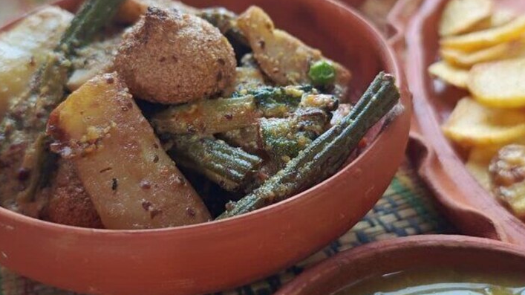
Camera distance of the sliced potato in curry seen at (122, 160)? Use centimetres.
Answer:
30.3
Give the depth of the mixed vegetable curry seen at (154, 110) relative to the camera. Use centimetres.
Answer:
32.2
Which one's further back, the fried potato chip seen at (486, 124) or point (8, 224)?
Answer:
fried potato chip seen at (486, 124)
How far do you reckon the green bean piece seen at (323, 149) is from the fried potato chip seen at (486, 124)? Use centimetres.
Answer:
8.8
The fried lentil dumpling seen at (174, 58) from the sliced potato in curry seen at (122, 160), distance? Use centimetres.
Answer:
3.6
